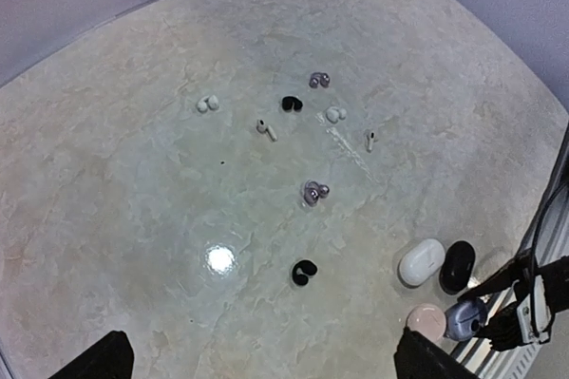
**How far the fingers are from the white earbud near (263,128)? A rough figure will do. Spell it out.**
Three hundred twenty-seven millimetres

